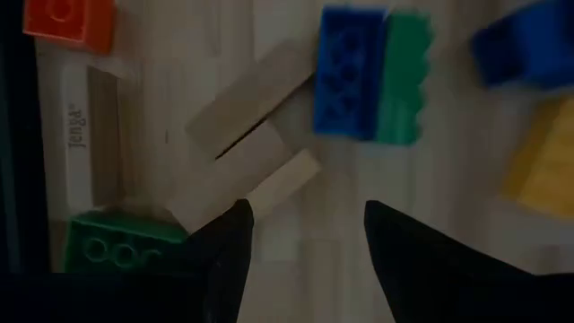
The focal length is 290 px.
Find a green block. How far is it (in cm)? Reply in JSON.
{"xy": [409, 40], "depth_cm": 13.7}
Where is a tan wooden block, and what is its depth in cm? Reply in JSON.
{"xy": [254, 95], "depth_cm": 15.7}
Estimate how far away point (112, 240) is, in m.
0.16
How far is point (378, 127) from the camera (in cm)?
14.1
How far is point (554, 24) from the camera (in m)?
0.14
